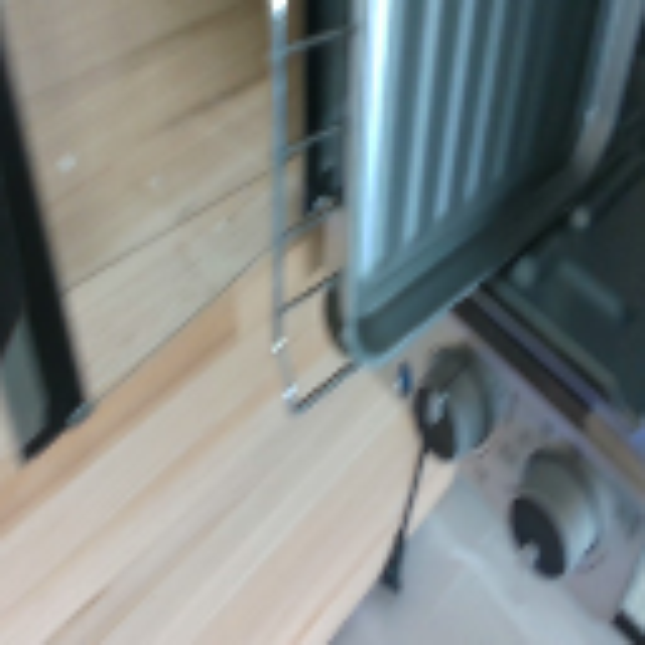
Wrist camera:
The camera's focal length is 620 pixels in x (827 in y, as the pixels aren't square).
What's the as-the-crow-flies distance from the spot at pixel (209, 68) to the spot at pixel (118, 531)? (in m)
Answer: Approx. 0.220 m
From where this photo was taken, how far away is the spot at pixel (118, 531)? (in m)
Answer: Approx. 0.384 m
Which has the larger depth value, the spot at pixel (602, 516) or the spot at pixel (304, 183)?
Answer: The spot at pixel (304, 183)
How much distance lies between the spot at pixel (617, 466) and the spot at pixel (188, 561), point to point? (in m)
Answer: Approx. 0.306 m
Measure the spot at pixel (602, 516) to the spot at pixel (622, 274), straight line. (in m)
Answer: Approx. 0.090 m
